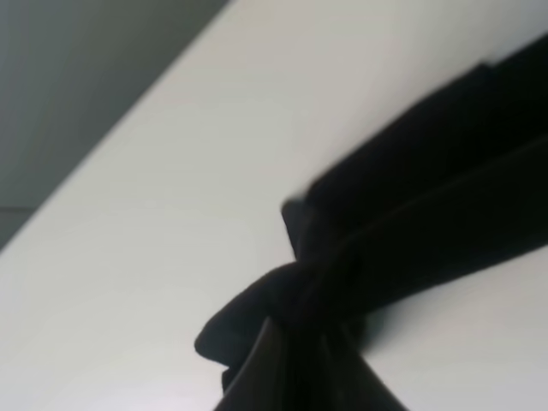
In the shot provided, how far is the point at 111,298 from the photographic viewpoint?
1.334ft

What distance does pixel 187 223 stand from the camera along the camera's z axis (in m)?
0.39

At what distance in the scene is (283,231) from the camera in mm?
372

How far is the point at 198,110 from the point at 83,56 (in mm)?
135

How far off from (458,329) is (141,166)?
0.26 metres

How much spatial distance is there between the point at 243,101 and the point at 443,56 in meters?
0.14

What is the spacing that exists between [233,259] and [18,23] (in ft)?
0.84

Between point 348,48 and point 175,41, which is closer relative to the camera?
point 348,48

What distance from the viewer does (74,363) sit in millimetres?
412

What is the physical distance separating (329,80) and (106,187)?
0.631ft

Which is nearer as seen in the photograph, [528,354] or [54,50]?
[528,354]

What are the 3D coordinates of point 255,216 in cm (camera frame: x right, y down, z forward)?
(-1.3, 1.0, 37.9)

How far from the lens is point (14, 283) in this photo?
43.2 centimetres

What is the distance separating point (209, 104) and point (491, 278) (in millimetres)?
231

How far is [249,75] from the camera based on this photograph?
385mm

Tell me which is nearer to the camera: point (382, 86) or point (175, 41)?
point (382, 86)

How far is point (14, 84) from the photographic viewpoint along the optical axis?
437 mm

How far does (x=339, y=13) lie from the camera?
0.37 meters

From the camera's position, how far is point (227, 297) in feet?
1.25

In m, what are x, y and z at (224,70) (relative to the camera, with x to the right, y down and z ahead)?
(-0.036, -0.099, 0.391)

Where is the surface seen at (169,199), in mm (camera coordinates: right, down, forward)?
(-79, -2, 398)
